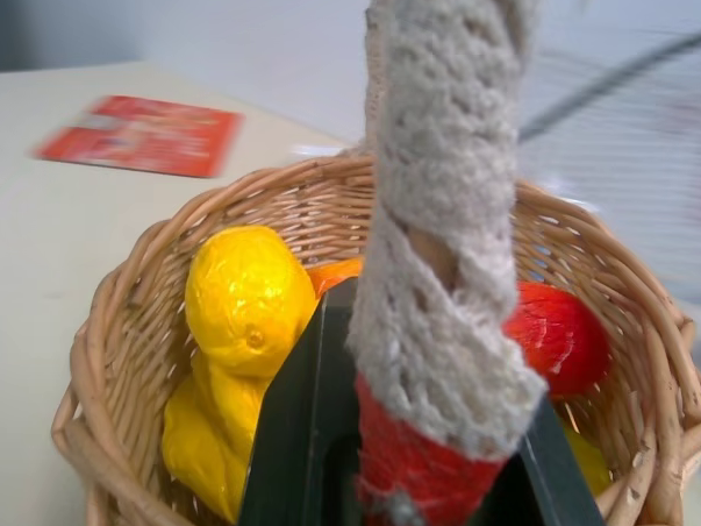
(1) Determine whether point (x=201, y=311) is located at a distance greater than 12 cm from the camera.
Solution: Yes.
(2) Depth of point (x=74, y=156) from the viewer (centimetres)? Leave out the unit.
Solution: 45.7
(3) Find a yellow lemon. Give the pixel, then the depth in centimetres.
Solution: (x=248, y=300), 15.6 cm
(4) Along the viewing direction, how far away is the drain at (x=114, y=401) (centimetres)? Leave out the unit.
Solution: Drain not visible.
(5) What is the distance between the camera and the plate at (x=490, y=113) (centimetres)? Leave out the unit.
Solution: Can't see any plate.
